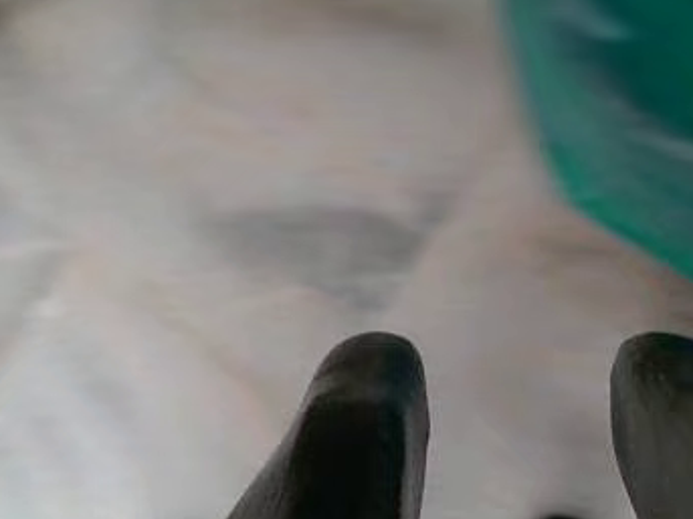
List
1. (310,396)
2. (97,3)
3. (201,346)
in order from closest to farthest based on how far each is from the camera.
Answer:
(310,396)
(201,346)
(97,3)

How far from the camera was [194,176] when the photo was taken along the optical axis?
0.765m

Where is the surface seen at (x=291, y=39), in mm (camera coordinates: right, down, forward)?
(-49, -204, 777)

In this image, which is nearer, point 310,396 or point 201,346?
point 310,396

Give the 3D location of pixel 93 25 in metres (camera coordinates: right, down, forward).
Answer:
(-0.245, -0.228, 0.831)

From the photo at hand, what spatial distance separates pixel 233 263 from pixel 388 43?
24.4 cm

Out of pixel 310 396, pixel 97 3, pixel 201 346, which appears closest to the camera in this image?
pixel 310 396

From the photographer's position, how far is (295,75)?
76.6cm

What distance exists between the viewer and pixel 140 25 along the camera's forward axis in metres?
0.819

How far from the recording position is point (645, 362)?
89 millimetres

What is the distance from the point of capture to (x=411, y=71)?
734 millimetres

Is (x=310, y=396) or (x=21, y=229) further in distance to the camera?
(x=21, y=229)

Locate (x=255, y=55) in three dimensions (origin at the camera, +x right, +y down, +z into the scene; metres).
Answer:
(-0.084, -0.189, 0.782)

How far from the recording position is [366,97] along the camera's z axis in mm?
739

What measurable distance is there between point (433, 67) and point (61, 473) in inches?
18.81

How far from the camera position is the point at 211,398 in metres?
0.679

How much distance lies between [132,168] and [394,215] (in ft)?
0.870

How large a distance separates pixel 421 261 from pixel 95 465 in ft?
1.063

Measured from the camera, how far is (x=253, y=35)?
2.585 feet

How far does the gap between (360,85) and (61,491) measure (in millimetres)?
439

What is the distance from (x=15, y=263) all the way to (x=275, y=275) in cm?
26.6

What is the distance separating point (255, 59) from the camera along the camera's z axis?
0.781m
